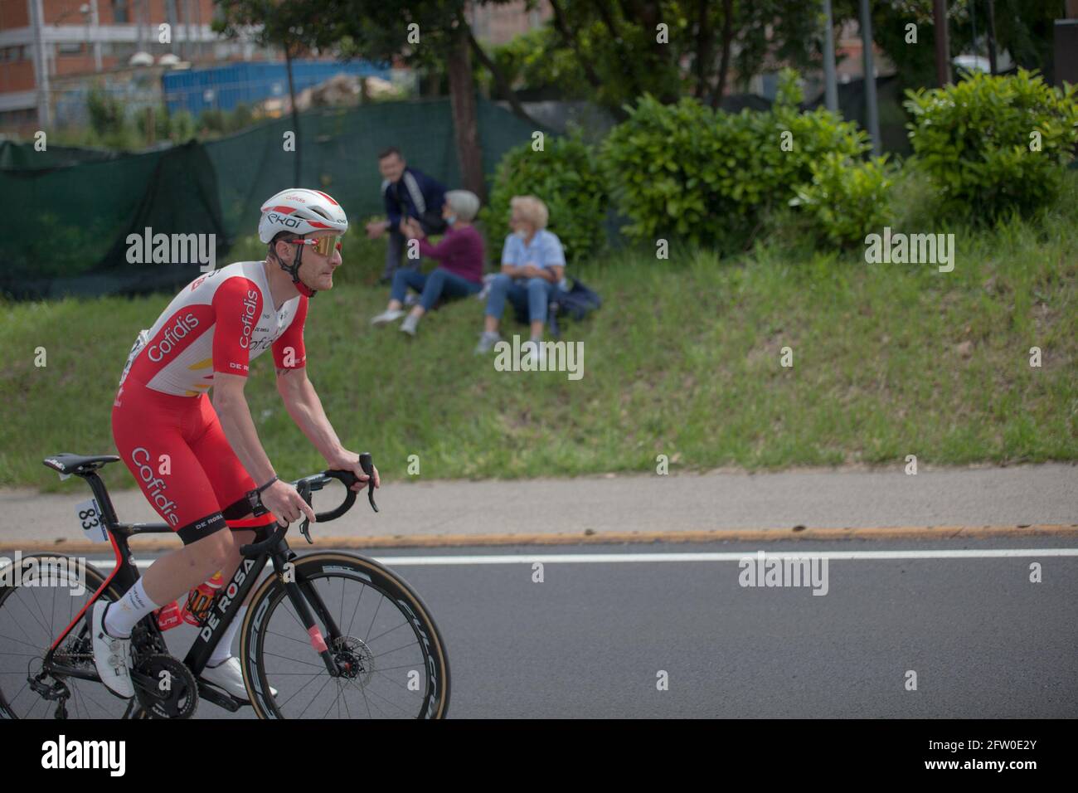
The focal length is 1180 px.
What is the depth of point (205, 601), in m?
4.383
